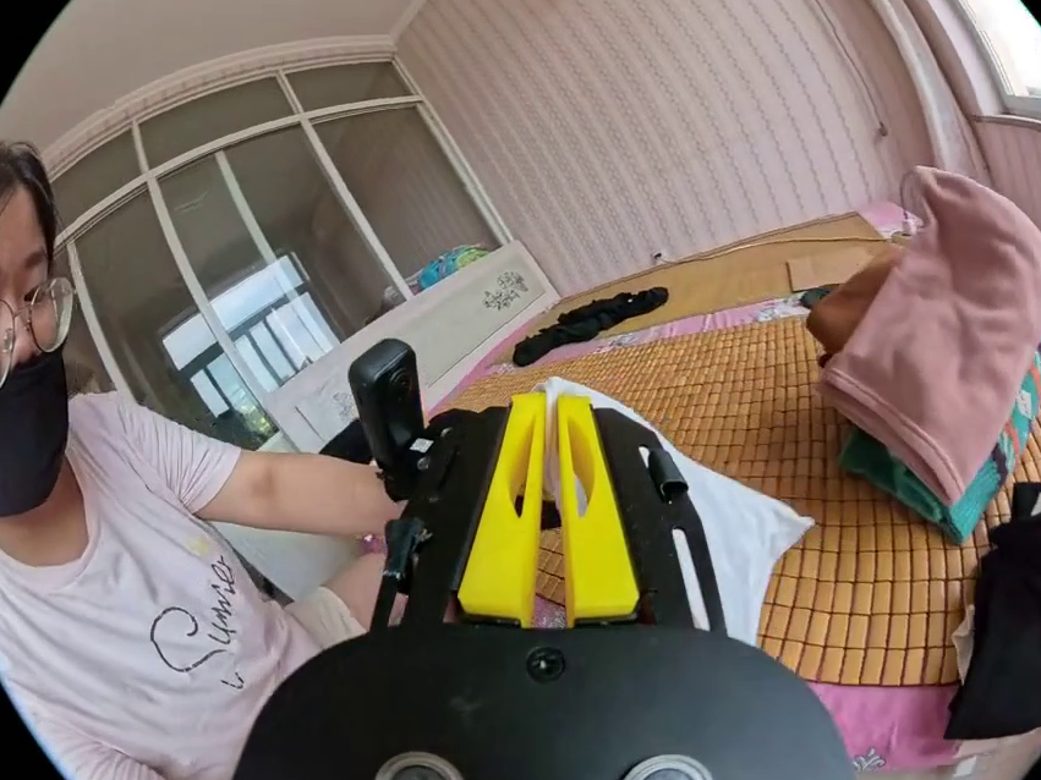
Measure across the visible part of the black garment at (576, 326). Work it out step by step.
True size ~ 73.7 cm
Opposite edges: (513, 352), (666, 290)
Size in the image = sqrt((666 - 513)**2 + (352 - 290)**2) = 165 px
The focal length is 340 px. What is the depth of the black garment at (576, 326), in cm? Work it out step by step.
Depth = focal length * true size / size in the image = 340 * 73.7 / 165 = 151.9 cm
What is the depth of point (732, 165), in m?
1.343
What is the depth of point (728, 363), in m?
0.773
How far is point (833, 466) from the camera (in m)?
0.411
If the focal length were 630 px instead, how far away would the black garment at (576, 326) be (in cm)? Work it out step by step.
Depth = focal length * true size / size in the image = 630 * 73.7 / 165 = 281.4 cm
